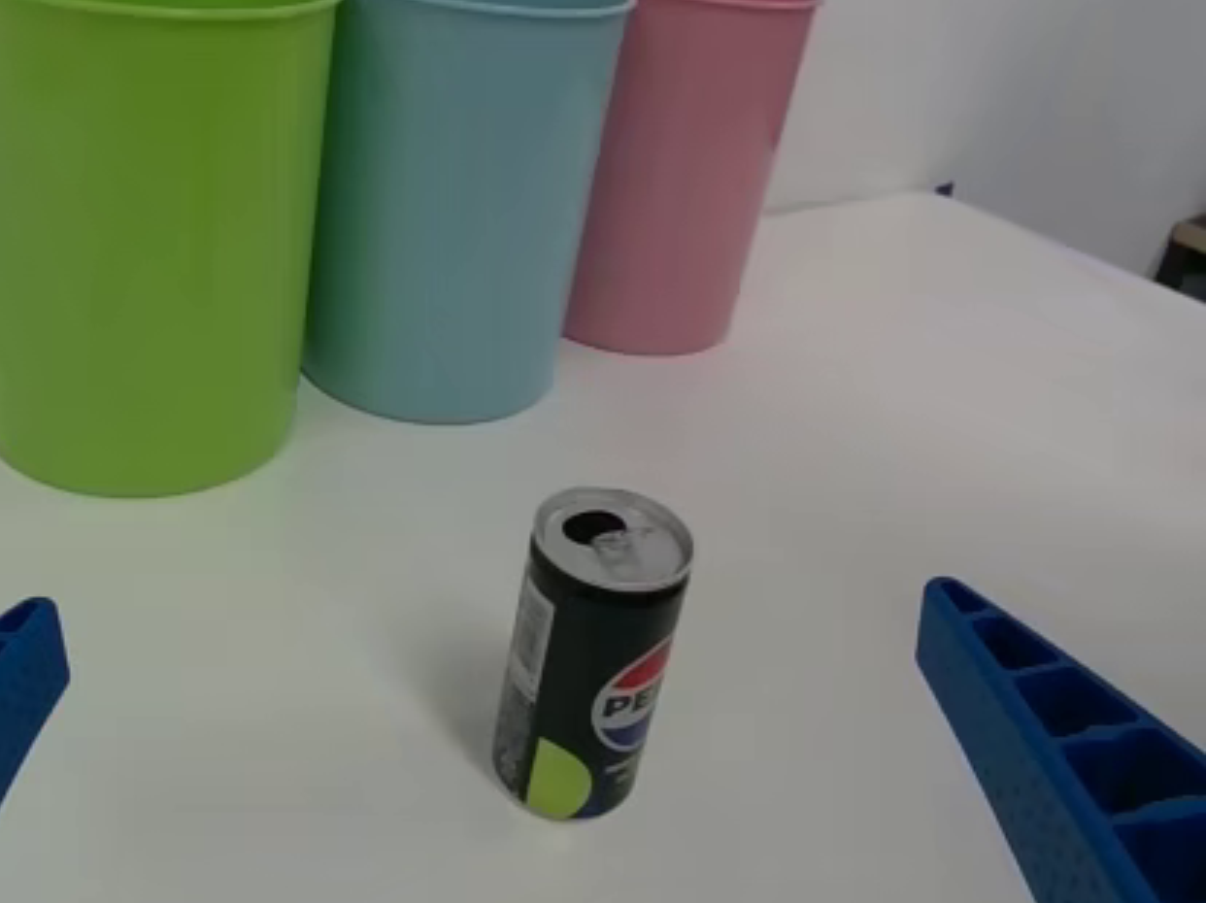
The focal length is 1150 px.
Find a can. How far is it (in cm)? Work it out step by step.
Pixel: (589, 651)
Edge pixels: (559, 819), (623, 490)
Size in pixels = √((623 − 559)² + (819 − 490)²) = 335 px
Physical size ≈ 11.3 cm
Distance = focal length × physical size / size in pixels = 1150 × 11.3 / 335 = 38.8 cm
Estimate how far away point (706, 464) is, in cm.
60.8
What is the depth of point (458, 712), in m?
0.426
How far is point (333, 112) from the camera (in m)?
0.550
